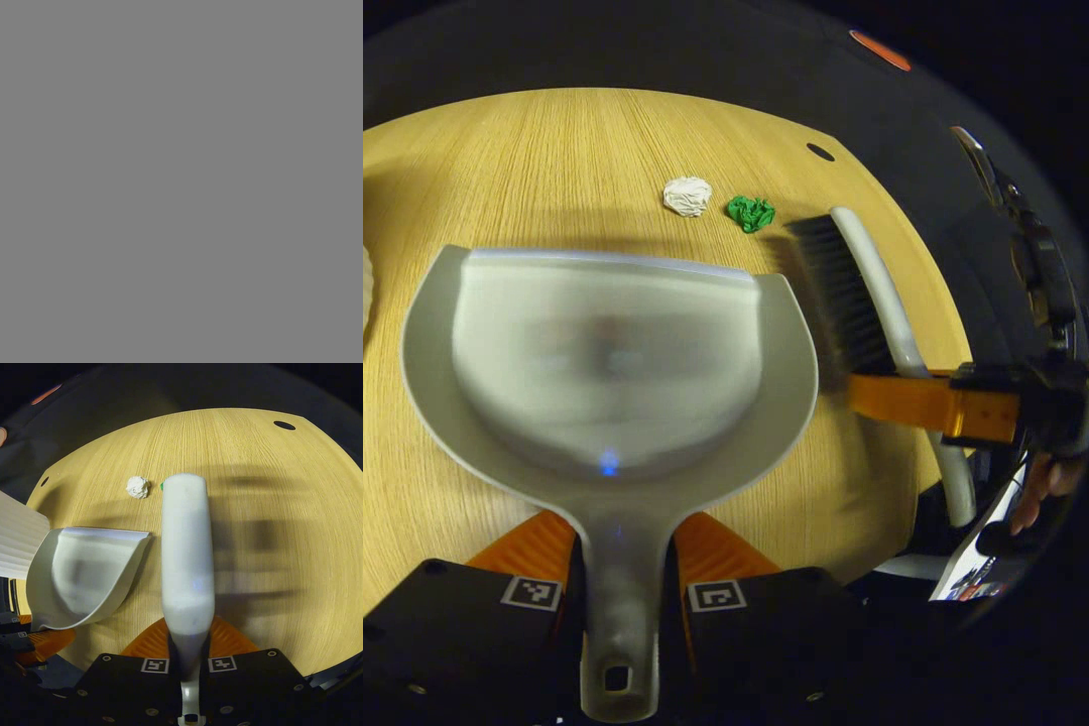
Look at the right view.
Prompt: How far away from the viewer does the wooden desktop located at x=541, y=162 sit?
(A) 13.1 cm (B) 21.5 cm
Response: (B) 21.5 cm

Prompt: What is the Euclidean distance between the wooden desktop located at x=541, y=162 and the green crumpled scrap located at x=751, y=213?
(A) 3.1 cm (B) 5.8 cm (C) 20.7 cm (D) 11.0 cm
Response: (C) 20.7 cm

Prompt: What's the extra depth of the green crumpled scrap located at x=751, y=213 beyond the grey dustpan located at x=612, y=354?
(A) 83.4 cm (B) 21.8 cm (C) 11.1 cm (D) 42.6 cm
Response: (C) 11.1 cm

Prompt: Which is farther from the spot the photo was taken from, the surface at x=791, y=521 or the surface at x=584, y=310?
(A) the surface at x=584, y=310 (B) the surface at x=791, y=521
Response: (B) the surface at x=791, y=521

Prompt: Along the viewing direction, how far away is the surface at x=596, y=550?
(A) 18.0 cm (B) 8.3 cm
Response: (B) 8.3 cm

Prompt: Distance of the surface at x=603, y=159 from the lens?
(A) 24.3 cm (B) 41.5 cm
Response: (A) 24.3 cm

